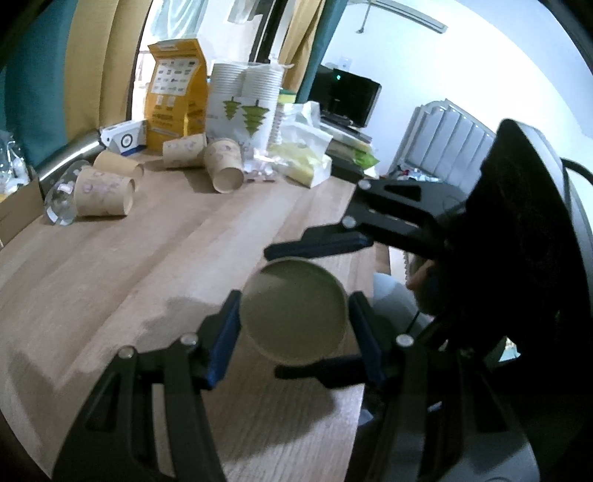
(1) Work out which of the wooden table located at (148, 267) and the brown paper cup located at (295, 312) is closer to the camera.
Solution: brown paper cup
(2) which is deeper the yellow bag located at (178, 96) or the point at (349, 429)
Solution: yellow bag located at (178, 96)
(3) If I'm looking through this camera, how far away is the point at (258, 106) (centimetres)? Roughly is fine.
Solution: 36
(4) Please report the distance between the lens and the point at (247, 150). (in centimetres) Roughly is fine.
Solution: 40
